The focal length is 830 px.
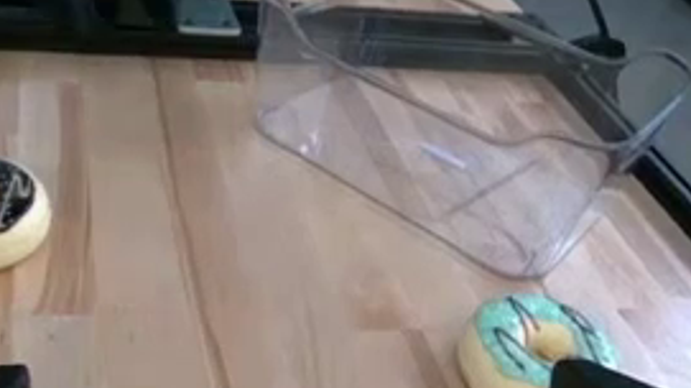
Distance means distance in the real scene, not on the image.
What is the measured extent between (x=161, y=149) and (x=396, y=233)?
0.17 meters

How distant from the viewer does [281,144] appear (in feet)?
1.92

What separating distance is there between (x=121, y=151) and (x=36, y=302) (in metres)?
0.15

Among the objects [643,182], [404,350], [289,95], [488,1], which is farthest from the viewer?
[488,1]

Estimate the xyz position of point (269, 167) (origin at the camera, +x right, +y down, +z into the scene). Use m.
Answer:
(-0.053, -0.018, 0.563)

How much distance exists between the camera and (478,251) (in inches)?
20.76

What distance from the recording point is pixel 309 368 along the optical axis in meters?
0.42

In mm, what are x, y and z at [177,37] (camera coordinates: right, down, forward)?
(-132, -122, 648)

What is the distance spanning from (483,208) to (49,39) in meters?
0.34

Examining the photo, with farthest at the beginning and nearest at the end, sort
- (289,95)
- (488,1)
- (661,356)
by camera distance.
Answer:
(488,1), (289,95), (661,356)

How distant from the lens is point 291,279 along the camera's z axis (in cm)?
47.6

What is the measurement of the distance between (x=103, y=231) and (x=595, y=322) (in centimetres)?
29.4

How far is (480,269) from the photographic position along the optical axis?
1.720 ft

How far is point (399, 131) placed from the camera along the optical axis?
1.734 ft

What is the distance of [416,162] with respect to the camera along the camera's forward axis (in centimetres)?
53.0

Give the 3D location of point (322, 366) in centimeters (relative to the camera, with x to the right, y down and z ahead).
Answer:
(-1.3, 8.9, 42.8)

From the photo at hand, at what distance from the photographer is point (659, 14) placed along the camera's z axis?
3.56 meters

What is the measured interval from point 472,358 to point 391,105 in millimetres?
169

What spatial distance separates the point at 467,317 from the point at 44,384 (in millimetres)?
240

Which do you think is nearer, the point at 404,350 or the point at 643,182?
the point at 404,350

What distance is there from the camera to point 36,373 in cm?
37.7

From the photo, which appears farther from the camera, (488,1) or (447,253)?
(488,1)

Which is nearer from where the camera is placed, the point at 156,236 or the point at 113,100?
the point at 156,236
